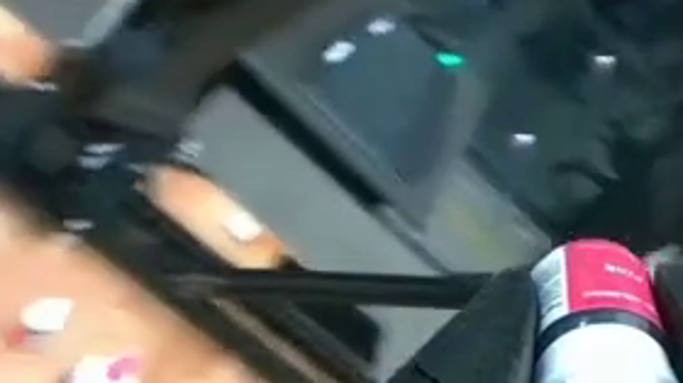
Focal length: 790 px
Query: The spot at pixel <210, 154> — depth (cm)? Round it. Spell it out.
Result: two hundred twenty-six centimetres
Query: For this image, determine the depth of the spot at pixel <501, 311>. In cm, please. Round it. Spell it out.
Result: nine centimetres
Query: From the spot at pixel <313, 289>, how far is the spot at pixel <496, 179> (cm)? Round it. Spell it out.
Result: three hundred five centimetres
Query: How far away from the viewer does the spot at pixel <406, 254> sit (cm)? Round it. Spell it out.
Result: two hundred sixty-two centimetres
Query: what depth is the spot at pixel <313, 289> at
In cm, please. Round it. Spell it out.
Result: sixty-eight centimetres
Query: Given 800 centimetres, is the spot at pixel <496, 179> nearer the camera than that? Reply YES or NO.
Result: YES
